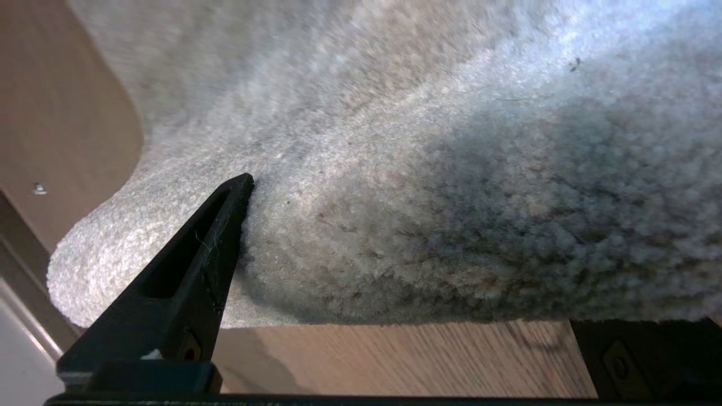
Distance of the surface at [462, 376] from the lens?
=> 24.5 cm
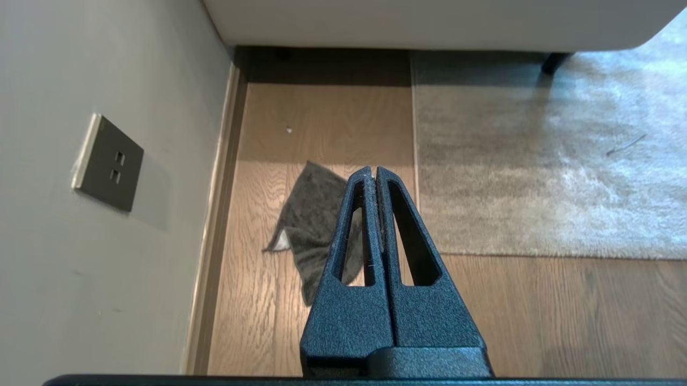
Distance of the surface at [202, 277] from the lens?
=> 64.0 cm
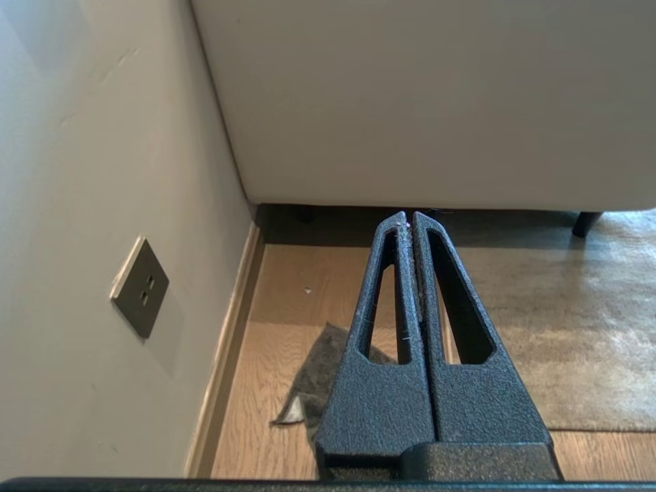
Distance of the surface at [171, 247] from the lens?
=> 60.9 cm
